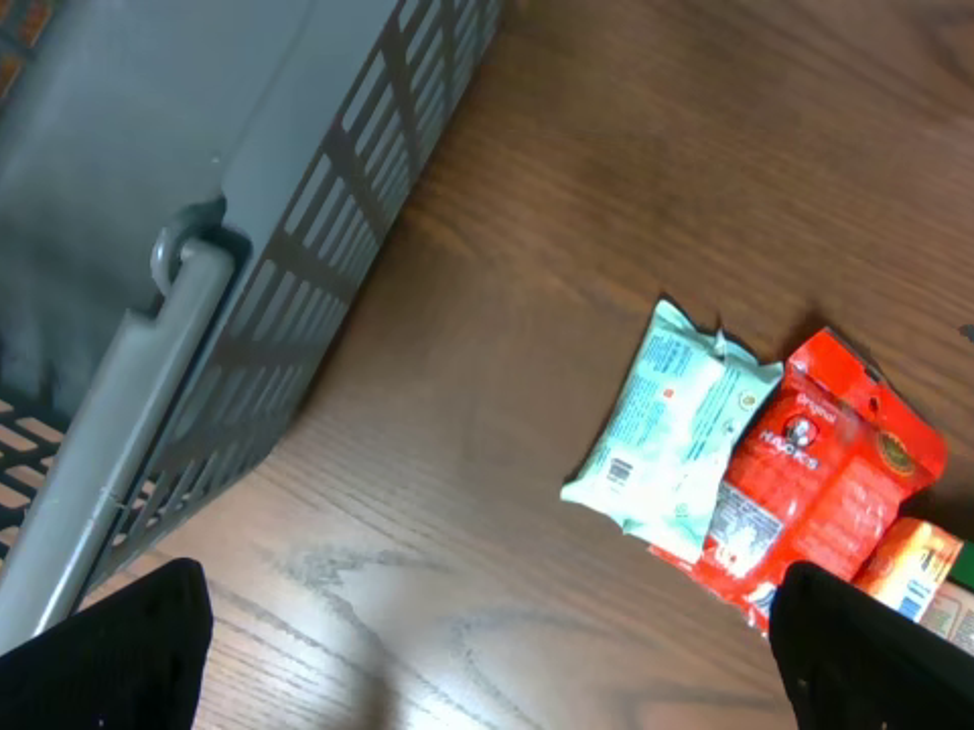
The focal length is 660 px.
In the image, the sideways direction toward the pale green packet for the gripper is right.
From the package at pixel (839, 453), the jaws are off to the left as seen in the photo.
